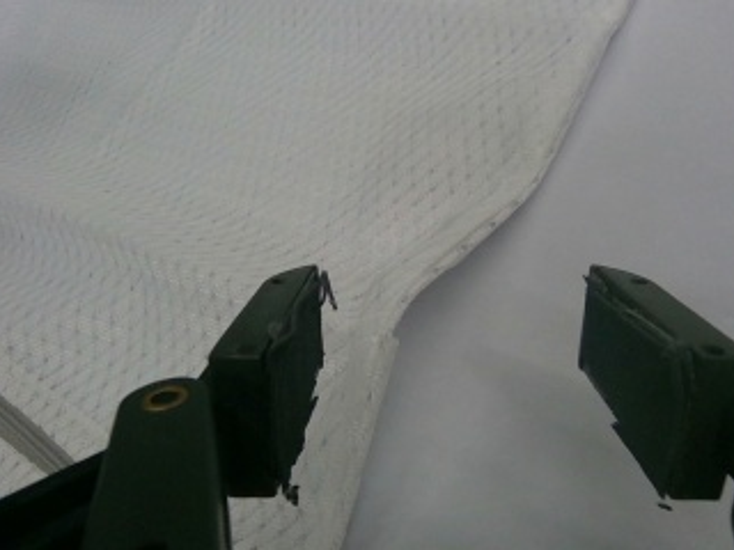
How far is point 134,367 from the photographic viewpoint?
0.179 m

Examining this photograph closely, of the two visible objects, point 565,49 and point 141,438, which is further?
point 565,49

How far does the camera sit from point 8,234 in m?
0.226

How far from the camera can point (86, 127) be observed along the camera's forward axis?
0.248m

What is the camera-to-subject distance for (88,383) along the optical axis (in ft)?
0.591

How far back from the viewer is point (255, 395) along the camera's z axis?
0.236 ft

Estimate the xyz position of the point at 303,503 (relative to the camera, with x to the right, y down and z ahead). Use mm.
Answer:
(-16, 60, 132)

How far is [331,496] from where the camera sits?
0.130 meters

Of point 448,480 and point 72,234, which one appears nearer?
point 448,480

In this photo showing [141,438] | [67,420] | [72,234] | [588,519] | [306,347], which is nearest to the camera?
[141,438]

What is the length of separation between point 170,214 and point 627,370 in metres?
0.183

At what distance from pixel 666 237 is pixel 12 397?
0.761 feet

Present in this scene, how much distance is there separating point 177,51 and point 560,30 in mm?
183

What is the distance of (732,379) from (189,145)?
0.219 metres

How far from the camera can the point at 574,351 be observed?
14.7 centimetres

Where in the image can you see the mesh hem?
[475,230]

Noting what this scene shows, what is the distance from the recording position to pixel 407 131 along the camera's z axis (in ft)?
0.645

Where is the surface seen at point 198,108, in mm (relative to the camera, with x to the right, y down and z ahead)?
(-76, -76, 234)
